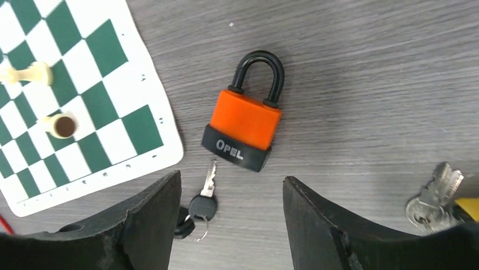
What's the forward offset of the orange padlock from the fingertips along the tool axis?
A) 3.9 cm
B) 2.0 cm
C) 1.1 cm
A
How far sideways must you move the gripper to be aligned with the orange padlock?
Right by 0.8 cm.
